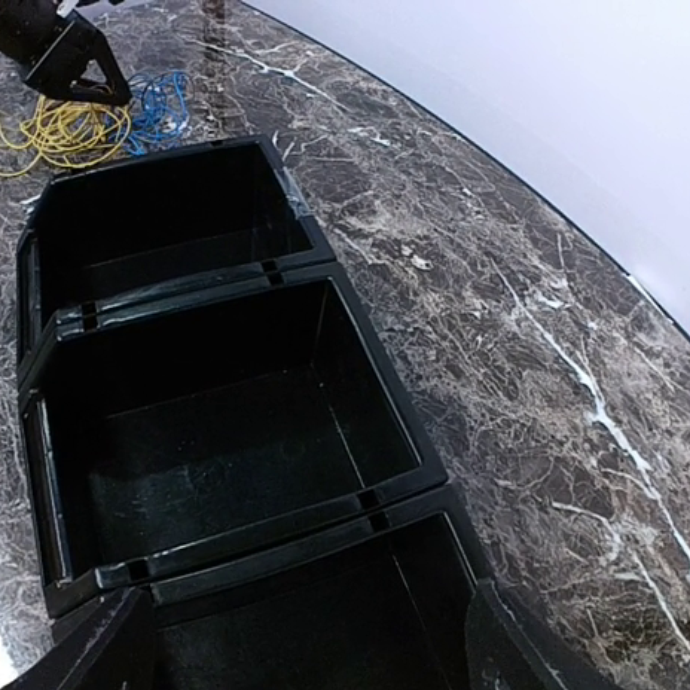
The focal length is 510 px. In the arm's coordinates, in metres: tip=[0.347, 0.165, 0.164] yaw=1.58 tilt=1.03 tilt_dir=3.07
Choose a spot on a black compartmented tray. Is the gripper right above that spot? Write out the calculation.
Black compartmented tray: pixel (214, 424)
Spot straight below the gripper: (273, 639)
Error right in the image ≈ -0.035 m
Error up in the image ≈ 0.114 m
Image right, in the arm's axes = (cos(yaw), sin(yaw)) = (cos(1.58), sin(1.58)) = (-0.009, 1.000)
Image up, in the arm's axes = (-sin(yaw), cos(yaw)) = (-1.000, -0.009)
Move = error right × image right + error up × image up = -0.035 × (-0.009, 1.000) + 0.114 × (-1.000, -0.009) = (-0.114, -0.036) m
New position = tip + move = (0.347, 0.165) + (-0.114, -0.036) = (0.233, 0.129) m
Length of the move = √((-0.114)² + (-0.036)²) = 0.120 m
Lined up (within 0.02 m)? 0.120 ≥ 0.02, so no
